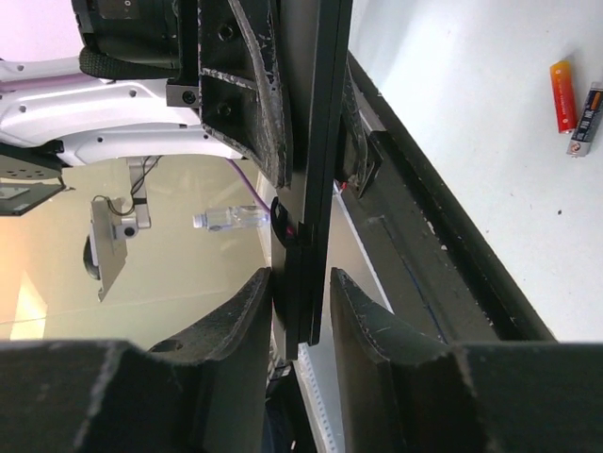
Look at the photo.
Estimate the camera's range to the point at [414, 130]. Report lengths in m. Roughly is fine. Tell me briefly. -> Relative to the camera, the point at [414, 130] sits at a depth of 0.37 metres.
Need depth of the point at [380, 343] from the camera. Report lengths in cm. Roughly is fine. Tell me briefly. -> The range from the camera to the point at [380, 343] is 7 centimetres.
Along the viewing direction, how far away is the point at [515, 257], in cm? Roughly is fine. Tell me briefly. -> In this image, the depth of the point at [515, 257] is roughly 27 centimetres.
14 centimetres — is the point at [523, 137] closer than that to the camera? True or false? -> False.
